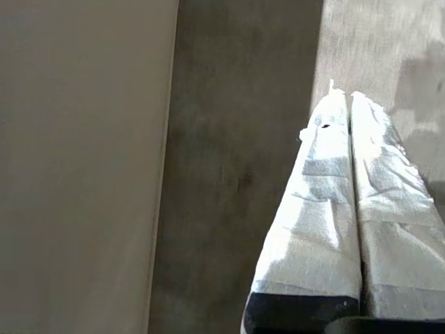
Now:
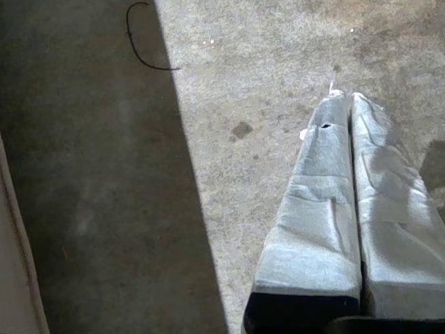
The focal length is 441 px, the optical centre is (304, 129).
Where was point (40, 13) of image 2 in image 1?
out of view
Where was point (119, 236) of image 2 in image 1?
[229, 23]
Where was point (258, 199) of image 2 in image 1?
[381, 29]
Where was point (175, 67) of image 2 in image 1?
out of view
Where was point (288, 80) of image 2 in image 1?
out of view
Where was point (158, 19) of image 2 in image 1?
out of view
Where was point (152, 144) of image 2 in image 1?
out of view
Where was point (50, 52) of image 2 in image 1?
out of view
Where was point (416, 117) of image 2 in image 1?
out of view
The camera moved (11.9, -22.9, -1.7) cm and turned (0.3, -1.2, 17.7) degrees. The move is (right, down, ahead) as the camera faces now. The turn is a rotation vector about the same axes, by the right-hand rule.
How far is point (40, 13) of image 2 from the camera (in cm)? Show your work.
Same point in image 1: out of view, so can't triangulate
Estimated depth ≈ 53.1 cm
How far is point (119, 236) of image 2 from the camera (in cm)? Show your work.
Same point in image 1: (229, 23)
Lens distortion: small
Without the rotation = (229, 23) rotated by (-0.3, 1.2, -17.7) degrees = (210, 52)
Shift in y = 52 - 236 = -184 px
Pixels from centre = 52 - 129 = -77 px
Depth = (focal length × move down - pixels from centre × move ahead) / shift = (441 × (-22.9) - (-77) × (-1.7)) / (-184) = (-10098.9 - 130.9) / (-184) = -10229.8 / (-184) = 55.6 cm
